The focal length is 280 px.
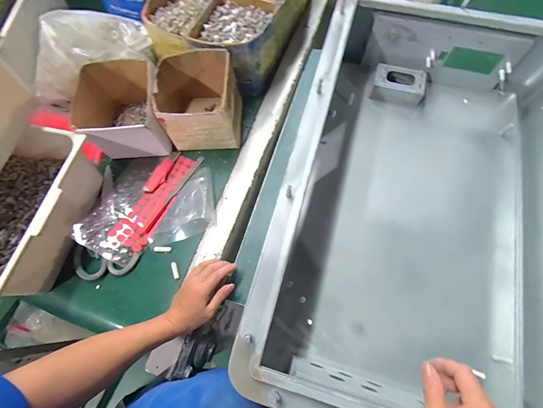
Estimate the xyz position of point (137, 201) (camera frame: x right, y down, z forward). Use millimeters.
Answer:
(-258, -4, 548)

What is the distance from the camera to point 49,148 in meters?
0.521

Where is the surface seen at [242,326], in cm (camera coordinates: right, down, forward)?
(-3.3, 14.1, 32.7)

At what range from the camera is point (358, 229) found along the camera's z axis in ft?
1.647

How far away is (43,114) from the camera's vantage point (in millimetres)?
550

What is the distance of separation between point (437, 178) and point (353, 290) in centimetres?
26.3

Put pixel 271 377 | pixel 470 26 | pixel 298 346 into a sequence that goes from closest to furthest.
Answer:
1. pixel 271 377
2. pixel 298 346
3. pixel 470 26

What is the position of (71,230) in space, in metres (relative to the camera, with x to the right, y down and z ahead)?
(-0.334, 0.044, 0.476)

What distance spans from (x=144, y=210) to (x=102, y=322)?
20.0 centimetres

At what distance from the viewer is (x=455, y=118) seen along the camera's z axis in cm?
58.1

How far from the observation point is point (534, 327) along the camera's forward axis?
444 mm

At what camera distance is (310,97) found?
1.467ft

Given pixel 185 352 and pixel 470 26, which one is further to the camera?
pixel 470 26

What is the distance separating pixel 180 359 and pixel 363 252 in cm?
34.2

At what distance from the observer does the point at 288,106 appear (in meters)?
0.628

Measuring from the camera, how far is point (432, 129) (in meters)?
0.562

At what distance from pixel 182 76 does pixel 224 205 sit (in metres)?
0.263

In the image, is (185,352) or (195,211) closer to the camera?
(185,352)

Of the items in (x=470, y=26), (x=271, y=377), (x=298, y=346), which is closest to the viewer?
(x=271, y=377)

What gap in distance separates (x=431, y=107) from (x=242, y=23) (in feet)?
1.375

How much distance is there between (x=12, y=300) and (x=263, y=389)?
53.07 inches

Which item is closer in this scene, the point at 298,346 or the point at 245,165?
the point at 298,346

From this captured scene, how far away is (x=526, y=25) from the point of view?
459 mm
